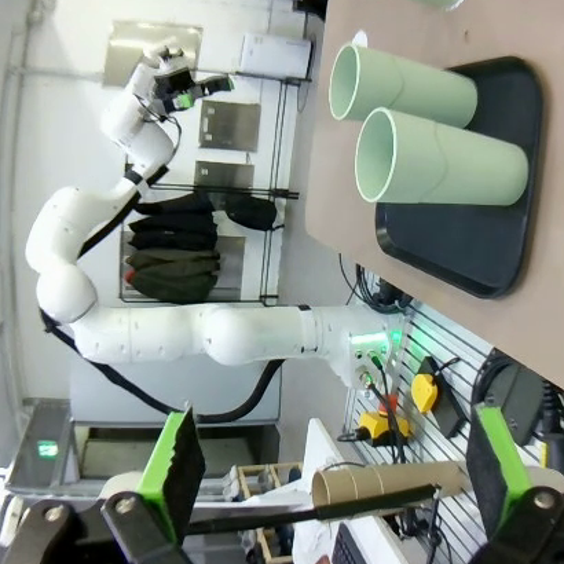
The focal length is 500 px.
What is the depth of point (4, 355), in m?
3.960
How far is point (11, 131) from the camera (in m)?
3.656
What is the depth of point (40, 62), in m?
3.694
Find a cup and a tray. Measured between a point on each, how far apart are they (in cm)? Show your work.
Cup: at (411, 158), depth ≈ 41.4 cm
Tray: at (467, 245), depth ≈ 57.4 cm
Gap across the image ≈ 11.4 cm
Depth gap = 57.4 − 41.4 = 16.0 cm
Straight-line distance = √(gap across the image² + depth gap²) = √(11.4² + 16.0²) = 19.6 cm
